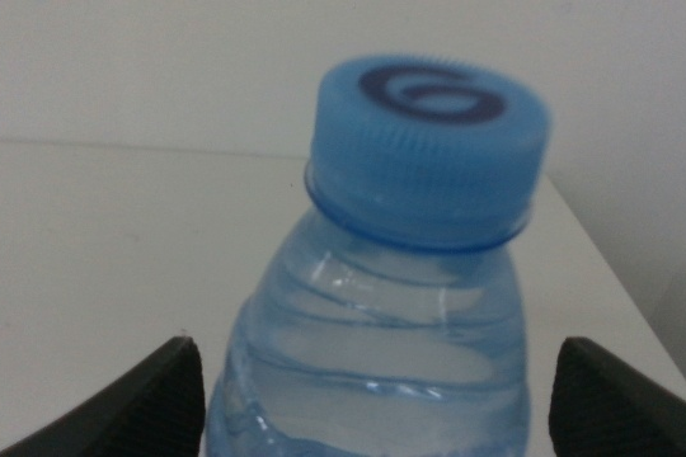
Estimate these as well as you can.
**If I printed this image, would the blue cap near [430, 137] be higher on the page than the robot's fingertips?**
yes

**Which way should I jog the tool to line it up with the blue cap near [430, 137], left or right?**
right

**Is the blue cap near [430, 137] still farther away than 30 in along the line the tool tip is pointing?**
no

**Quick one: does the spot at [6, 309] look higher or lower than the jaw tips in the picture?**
higher

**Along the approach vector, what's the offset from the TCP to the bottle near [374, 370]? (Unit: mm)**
~108 mm

